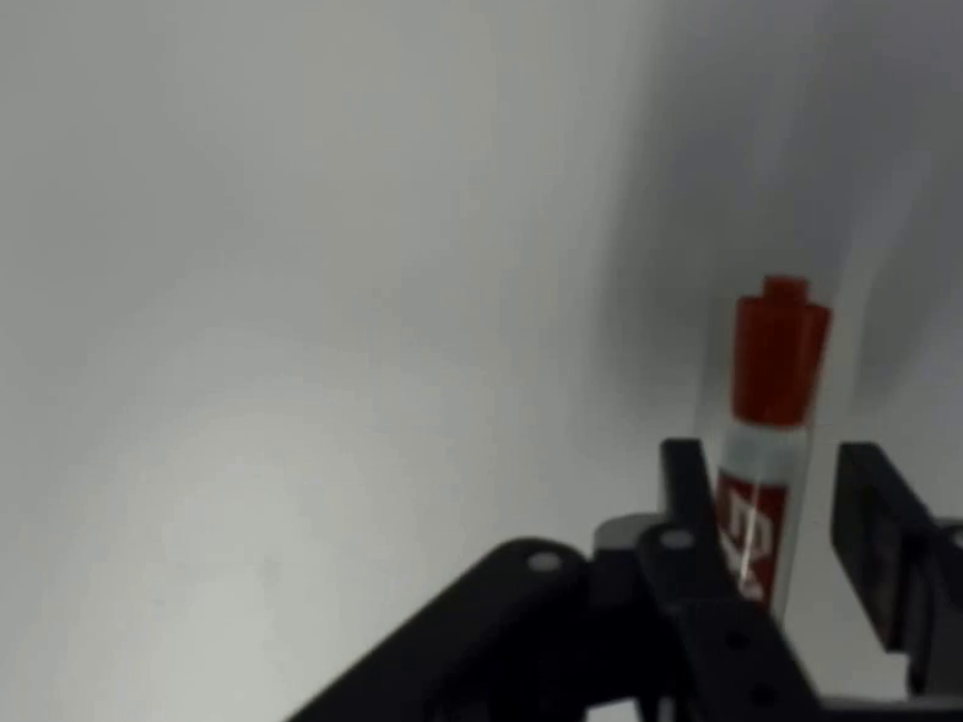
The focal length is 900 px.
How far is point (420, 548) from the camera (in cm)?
19.3
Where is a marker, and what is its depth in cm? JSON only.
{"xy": [779, 324], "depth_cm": 17.3}
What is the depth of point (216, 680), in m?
0.196
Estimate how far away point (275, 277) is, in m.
0.178
